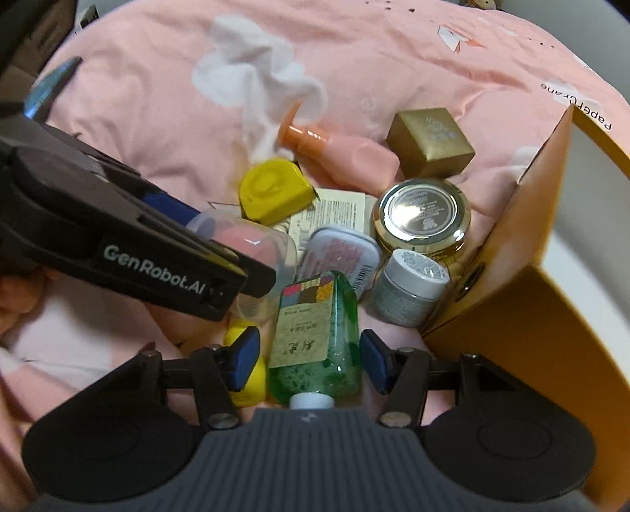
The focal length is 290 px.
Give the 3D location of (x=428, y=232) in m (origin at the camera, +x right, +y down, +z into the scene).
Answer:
(0.082, -0.024, 0.198)

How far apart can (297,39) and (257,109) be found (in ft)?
0.30

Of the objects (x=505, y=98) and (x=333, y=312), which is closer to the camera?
(x=333, y=312)

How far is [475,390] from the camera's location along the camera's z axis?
0.07 metres

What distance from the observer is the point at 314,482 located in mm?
40

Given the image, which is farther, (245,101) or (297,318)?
(245,101)

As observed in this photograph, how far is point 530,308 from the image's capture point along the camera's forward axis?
0.09 meters

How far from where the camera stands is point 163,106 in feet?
0.56

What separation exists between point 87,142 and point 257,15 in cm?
19.3

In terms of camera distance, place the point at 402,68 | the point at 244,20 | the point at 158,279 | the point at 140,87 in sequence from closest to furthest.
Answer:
the point at 158,279 → the point at 140,87 → the point at 244,20 → the point at 402,68

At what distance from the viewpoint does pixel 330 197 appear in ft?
0.77

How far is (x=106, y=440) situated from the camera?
4.2 cm

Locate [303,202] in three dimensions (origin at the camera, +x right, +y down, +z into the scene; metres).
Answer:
(-0.007, -0.048, 0.222)

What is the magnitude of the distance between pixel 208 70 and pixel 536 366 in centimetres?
29.2

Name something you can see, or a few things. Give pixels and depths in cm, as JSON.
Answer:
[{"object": "green gel bottle", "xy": [315, 335], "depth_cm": 12.5}]

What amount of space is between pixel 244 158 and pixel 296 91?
0.250ft

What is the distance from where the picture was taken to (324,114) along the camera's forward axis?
0.23 metres

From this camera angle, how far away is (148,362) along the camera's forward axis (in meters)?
0.08
